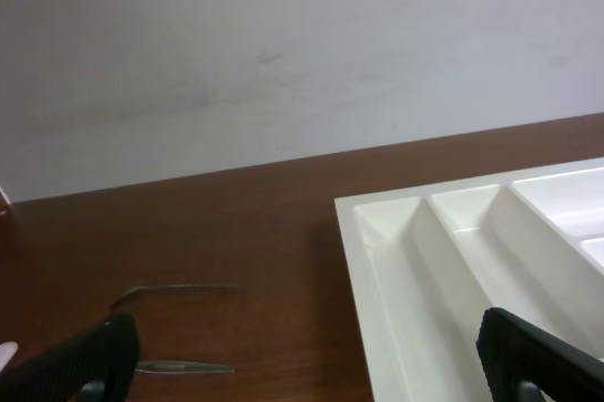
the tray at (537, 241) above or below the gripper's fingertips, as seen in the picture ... above
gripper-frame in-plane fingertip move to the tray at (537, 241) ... right 8 inches, down 4 inches
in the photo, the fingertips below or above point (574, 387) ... above
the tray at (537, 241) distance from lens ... 13 inches
